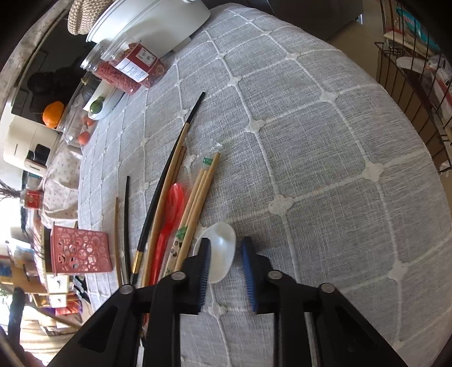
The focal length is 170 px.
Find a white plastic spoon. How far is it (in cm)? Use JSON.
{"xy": [222, 251], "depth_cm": 12.0}
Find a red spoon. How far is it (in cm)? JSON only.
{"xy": [169, 214], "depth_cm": 15.7}
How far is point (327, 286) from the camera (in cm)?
6.4
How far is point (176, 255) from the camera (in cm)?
14.7
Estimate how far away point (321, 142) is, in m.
0.11
